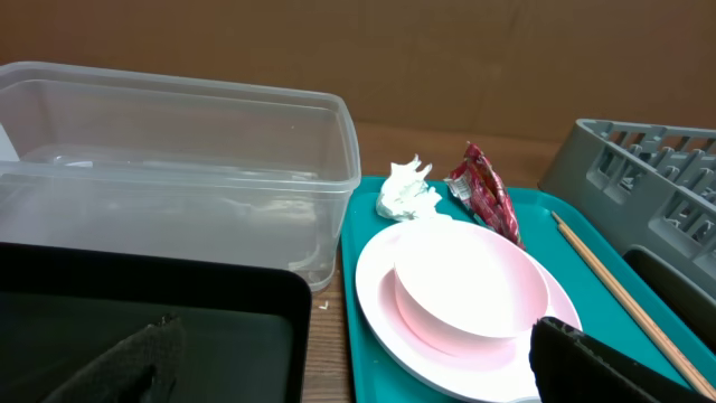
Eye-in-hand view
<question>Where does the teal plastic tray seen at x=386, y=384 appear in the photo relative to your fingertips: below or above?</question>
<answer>below</answer>
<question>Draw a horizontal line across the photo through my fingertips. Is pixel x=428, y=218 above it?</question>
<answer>yes</answer>
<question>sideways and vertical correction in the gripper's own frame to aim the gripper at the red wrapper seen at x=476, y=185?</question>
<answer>right 136 mm, down 97 mm</answer>
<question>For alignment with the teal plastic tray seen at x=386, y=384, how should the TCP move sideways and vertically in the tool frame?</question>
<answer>right 19 mm, down 148 mm</answer>
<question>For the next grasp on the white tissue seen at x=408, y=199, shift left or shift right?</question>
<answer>right</answer>
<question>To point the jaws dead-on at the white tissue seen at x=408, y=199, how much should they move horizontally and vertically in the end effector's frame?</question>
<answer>right 53 mm, down 99 mm</answer>
